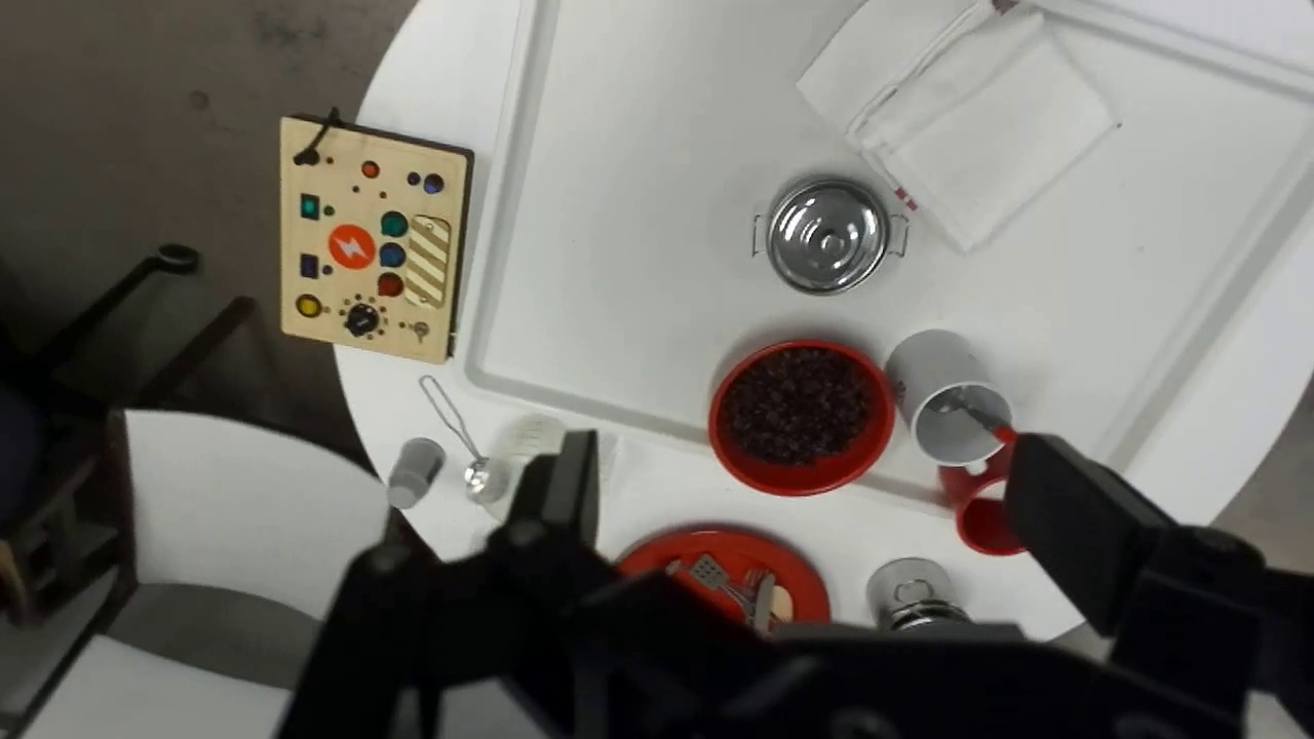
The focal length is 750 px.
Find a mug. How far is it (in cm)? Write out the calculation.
Location: (925, 360)
Edges: (907, 337), (985, 459)
Apparent size = sqrt((985 - 907)**2 + (459 - 337)**2) = 145 px
Physical size ~ 12.5 cm
Distance = focal length * physical size / apparent size = 750 * 12.5 / 145 = 64.7 cm
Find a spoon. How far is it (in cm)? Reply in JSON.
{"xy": [976, 414], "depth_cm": 64.9}
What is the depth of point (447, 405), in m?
0.747
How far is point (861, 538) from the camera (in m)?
0.792
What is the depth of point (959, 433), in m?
0.664
